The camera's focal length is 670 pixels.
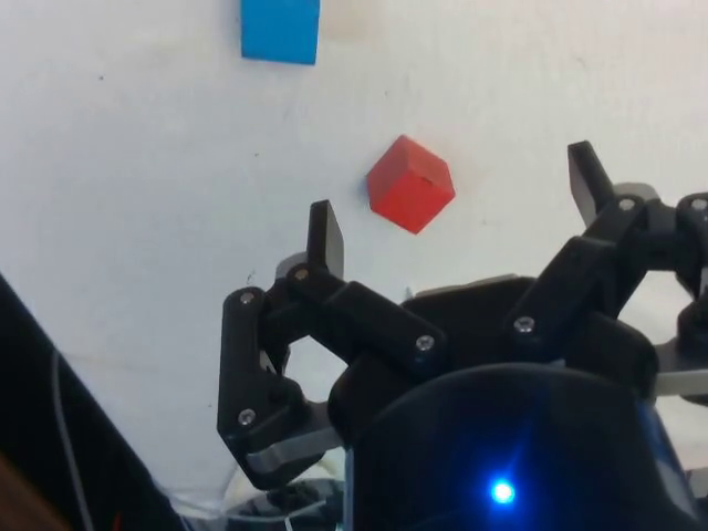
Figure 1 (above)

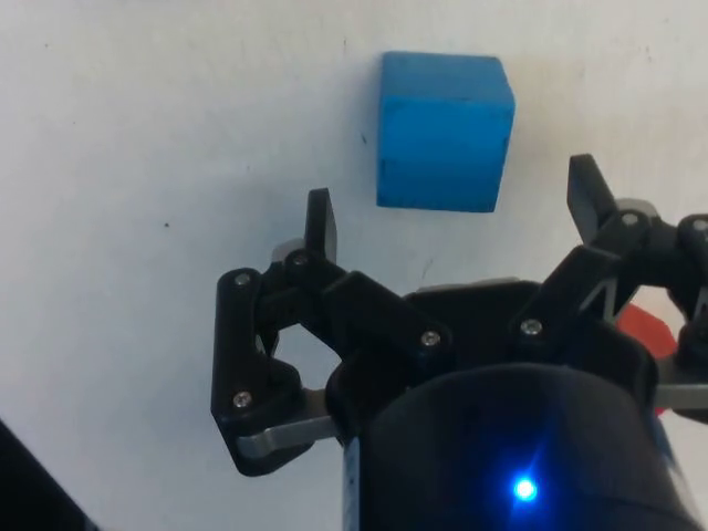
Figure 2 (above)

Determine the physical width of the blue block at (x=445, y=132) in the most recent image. I'd estimate 5.1cm.
